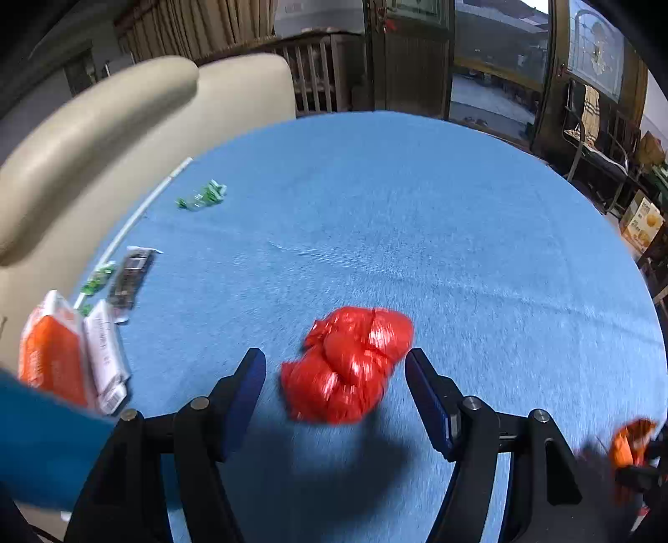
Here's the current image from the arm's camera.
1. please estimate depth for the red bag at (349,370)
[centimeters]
Approximately 12.3 centimeters.
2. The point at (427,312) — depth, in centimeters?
Approximately 18.8 centimeters.
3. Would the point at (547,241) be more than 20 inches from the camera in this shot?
No.
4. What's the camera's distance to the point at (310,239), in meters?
Approximately 0.242 meters.
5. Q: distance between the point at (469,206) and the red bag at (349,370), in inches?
Approximately 9.6 inches.
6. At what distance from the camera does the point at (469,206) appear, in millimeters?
Approximately 258 millimeters.
